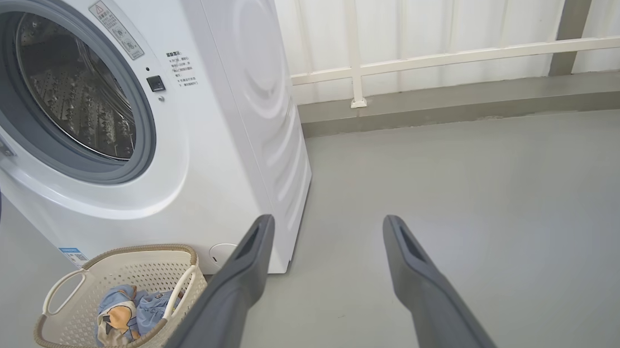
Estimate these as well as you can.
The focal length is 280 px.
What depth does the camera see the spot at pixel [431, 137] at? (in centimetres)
about 101 centimetres
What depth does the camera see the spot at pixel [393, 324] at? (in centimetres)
about 48 centimetres
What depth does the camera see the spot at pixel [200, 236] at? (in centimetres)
about 56 centimetres
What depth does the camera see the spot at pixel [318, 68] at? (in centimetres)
about 118 centimetres
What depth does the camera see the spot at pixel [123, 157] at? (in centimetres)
about 55 centimetres
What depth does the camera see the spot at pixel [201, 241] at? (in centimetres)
about 57 centimetres
